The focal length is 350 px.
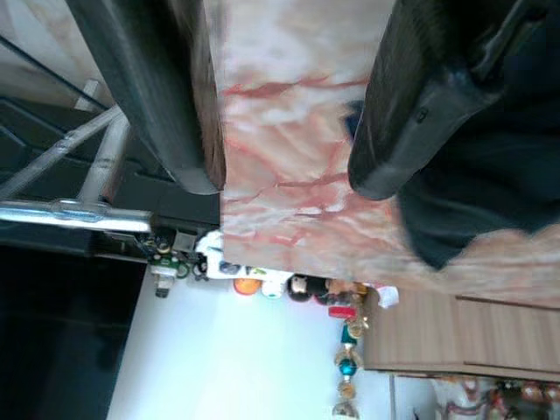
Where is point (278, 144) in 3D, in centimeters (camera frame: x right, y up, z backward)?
(-0.4, 6.5, -32.8)

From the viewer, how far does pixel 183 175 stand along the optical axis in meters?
0.083

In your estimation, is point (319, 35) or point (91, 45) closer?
point (91, 45)

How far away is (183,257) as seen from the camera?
46.22 inches

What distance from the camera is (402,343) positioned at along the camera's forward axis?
3.387 ft

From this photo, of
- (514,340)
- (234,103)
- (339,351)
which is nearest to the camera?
(234,103)

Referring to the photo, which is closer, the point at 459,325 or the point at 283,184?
the point at 283,184

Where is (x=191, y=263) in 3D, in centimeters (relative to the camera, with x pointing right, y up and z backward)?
(-31.8, -17.4, -120.5)

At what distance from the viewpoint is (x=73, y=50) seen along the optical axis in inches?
43.01

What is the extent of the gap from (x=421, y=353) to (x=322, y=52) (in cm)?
94.9

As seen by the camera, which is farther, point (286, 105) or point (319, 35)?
point (286, 105)

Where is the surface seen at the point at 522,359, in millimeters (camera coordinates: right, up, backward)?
(598, -364, -864)

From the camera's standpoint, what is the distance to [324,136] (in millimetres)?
311

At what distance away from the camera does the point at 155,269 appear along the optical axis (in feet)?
3.838

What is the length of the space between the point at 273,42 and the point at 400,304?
0.994 m

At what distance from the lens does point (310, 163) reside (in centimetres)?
35.0

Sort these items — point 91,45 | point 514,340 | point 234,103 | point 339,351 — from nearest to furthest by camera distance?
point 91,45, point 234,103, point 514,340, point 339,351

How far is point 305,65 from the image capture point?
24.3 centimetres

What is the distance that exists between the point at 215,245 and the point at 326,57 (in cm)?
81.1

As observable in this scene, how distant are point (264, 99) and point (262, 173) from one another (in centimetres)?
11.2

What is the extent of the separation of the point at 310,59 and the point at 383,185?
0.176 metres

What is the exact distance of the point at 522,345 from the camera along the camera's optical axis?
874 millimetres

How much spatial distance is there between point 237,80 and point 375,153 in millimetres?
201
